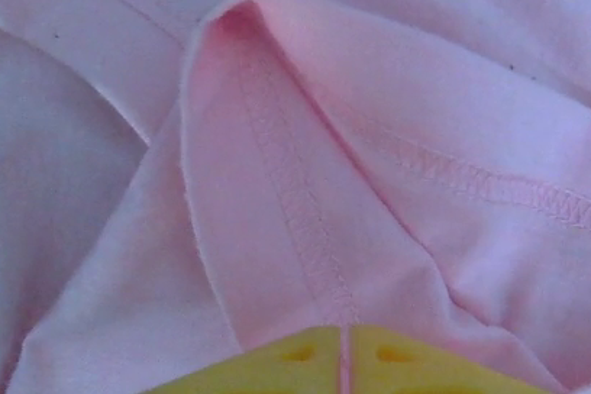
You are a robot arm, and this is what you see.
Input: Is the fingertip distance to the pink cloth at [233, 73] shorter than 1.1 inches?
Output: Nope
